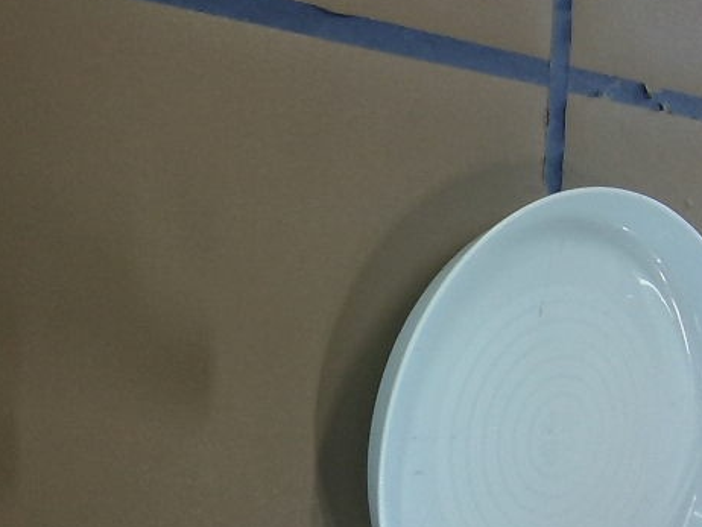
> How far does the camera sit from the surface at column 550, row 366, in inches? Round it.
11 inches
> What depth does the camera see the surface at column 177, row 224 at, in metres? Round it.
0.20 metres
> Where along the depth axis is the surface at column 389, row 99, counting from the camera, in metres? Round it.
0.23 metres
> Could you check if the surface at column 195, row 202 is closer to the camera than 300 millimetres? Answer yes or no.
Yes
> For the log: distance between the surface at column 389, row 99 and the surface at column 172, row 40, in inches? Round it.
3 inches
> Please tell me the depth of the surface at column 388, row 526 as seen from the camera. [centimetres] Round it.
24 centimetres
